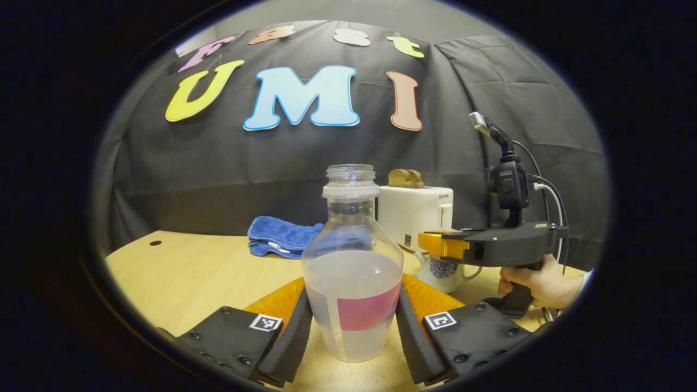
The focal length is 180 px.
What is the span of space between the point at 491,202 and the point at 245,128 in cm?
100.5

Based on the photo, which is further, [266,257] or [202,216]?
[202,216]

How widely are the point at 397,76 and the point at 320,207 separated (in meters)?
0.684

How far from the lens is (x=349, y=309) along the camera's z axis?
0.270 ft

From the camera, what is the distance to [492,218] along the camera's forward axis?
555mm

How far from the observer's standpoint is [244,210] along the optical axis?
0.496 m

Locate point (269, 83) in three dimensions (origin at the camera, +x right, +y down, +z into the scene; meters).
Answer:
(-0.294, -0.492, 0.452)

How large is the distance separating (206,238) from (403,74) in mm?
1074

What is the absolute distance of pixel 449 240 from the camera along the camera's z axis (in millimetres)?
171

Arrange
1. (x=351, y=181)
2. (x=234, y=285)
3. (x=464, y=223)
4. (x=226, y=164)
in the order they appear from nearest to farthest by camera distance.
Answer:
(x=351, y=181), (x=234, y=285), (x=226, y=164), (x=464, y=223)

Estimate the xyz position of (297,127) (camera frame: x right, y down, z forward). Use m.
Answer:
(-0.166, -0.267, 0.496)

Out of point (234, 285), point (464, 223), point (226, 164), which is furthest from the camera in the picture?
point (464, 223)

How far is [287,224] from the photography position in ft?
1.686

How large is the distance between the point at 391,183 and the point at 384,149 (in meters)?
0.148

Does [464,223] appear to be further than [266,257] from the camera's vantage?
Yes

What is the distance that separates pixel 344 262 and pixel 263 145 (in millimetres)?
536

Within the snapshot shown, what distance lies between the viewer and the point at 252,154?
0.480m

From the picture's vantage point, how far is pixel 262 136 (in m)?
0.479

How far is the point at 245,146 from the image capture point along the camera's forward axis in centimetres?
47.2

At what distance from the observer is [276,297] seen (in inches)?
3.73

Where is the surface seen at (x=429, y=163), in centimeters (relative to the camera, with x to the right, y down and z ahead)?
(30.1, -15.6, 58.8)

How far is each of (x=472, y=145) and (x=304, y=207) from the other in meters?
0.777

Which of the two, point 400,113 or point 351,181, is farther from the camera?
point 400,113
